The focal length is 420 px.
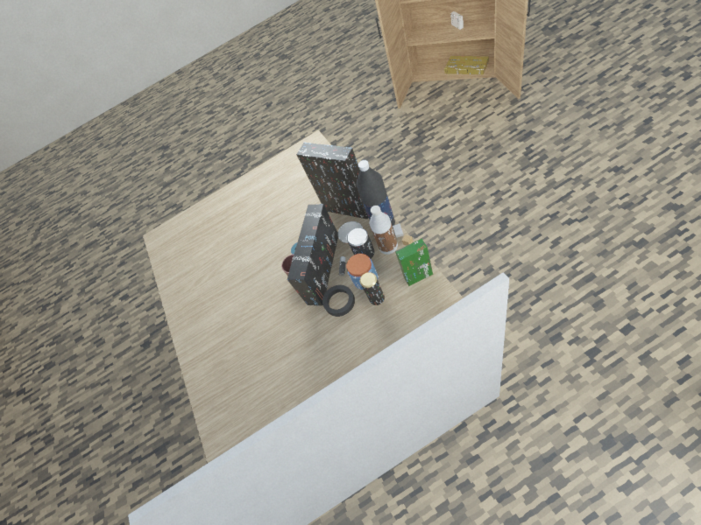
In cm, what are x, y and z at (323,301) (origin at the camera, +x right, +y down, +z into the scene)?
(-9.0, 13.2, 142.4)

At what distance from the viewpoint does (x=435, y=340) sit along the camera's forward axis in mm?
967

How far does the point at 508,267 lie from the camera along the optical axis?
2.017 m

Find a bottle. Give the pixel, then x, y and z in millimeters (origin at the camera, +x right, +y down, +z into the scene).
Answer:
(373, 191), at (74, -229, 1351)

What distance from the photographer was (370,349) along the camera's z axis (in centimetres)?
131.4

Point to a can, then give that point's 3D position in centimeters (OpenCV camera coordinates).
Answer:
(372, 289), at (6.9, 8.2, 129.5)

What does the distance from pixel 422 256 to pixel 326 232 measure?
0.364 meters

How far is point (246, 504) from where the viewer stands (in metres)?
1.134

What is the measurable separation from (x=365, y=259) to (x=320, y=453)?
0.591m

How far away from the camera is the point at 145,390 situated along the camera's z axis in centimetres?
219.9

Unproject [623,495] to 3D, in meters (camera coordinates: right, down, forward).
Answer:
(0.943, 0.807, 1.456)

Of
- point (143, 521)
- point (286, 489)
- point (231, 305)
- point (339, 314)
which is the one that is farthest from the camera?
point (231, 305)

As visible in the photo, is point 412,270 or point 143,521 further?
point 412,270

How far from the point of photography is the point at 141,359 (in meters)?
2.313

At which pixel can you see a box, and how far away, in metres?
[414, 262], 1.295 metres

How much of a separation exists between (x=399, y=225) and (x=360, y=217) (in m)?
0.163

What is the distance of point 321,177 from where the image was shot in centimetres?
147.3

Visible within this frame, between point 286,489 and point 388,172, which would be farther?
point 388,172

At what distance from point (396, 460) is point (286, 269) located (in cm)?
86.7

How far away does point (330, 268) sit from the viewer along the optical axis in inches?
59.46
